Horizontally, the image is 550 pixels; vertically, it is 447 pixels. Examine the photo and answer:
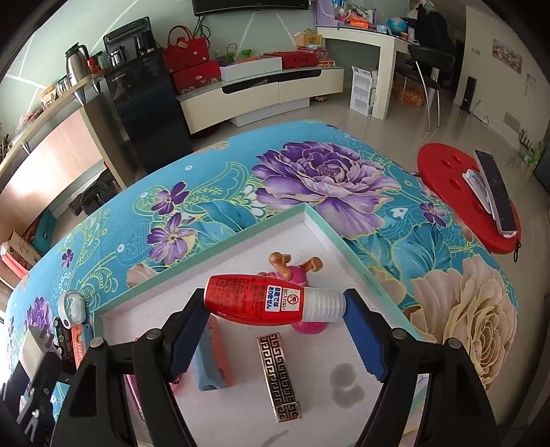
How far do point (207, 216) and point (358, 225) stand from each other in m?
0.193

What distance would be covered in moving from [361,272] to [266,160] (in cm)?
22.9

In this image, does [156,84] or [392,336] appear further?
[156,84]

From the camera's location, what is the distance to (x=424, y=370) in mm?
55

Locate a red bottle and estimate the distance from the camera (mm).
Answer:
(254, 304), 103 mm

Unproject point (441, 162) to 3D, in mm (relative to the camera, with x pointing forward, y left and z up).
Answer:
(314, -345, 153)

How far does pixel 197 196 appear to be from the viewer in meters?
0.293

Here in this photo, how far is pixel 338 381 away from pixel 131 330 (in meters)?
0.227

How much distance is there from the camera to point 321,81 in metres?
1.275

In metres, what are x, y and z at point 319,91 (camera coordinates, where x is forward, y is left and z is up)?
(1.339, -0.352, 1.128)

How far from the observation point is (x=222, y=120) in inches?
45.32

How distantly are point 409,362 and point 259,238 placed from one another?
0.641ft

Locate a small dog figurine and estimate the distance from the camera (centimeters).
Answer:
(292,272), 17.5 centimeters

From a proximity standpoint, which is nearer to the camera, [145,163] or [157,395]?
[157,395]

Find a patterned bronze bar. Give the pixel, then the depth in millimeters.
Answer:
[279, 377], 143 millimeters

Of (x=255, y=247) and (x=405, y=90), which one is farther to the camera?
(x=405, y=90)

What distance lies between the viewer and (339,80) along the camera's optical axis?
133.9 cm

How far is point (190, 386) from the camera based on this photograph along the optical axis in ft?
0.499

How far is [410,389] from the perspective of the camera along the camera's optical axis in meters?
0.042

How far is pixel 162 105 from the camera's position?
33.46 inches
